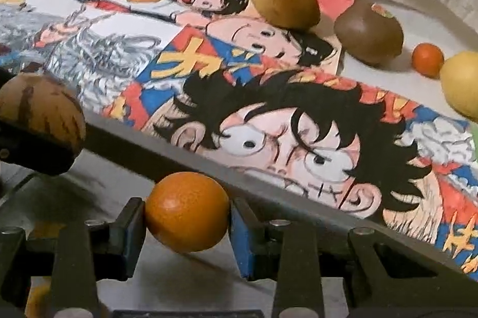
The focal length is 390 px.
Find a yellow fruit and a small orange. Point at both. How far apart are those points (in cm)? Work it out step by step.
Yellow fruit: pixel (472, 82), depth ≈ 25.1 cm
Small orange: pixel (186, 206), depth ≈ 13.2 cm
Difference across the image ≈ 24.0 cm
Depth difference = 25.1 − 13.2 = 11.9 cm
Distance = √(difference across the image² + depth difference²) = √(24.0² + 11.9²) = 26.8 cm
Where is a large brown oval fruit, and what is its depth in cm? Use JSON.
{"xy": [38, 102], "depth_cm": 17.5}
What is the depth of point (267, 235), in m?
0.103
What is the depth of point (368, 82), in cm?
30.4
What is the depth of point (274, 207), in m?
0.192
